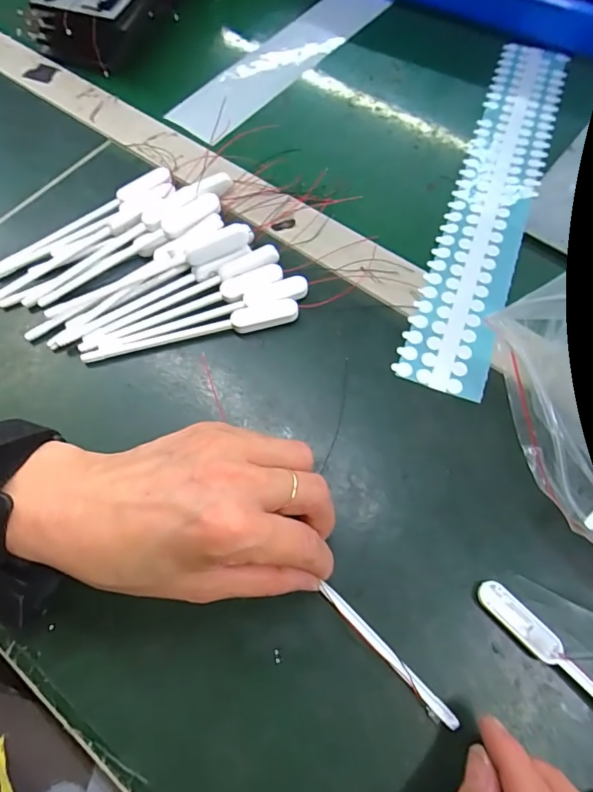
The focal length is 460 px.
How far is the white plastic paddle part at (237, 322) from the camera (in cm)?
30.6
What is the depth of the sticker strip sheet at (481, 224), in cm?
36.9
